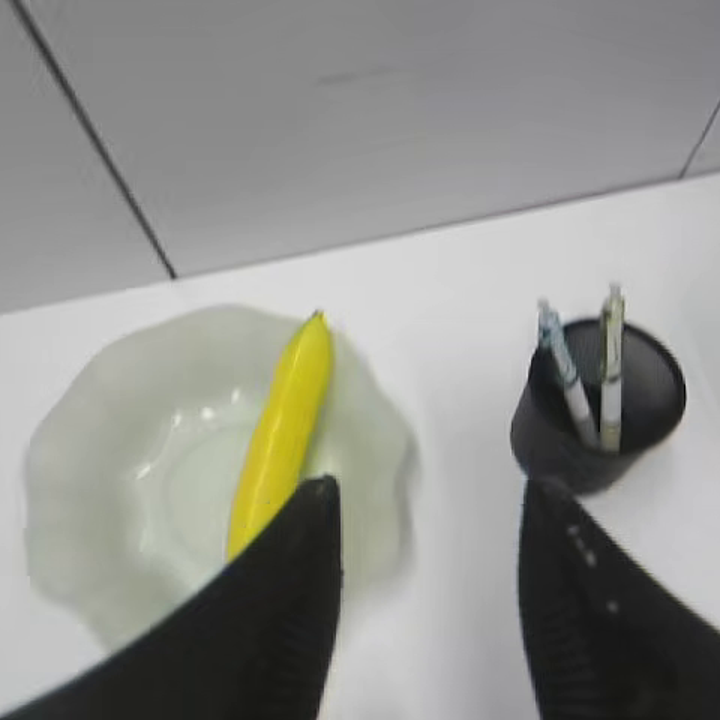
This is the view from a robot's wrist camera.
how far is the hand from the plate near (99,495) at the finger tips
[inches] -> 15.0 inches
How far does the arm still need to advance before the fingertips are even with the banana near (284,426)? [inches] -> 11.0 inches
Sideways, where's the banana near (284,426) compared to the fingertips? [inches] -> left by 3.1 inches
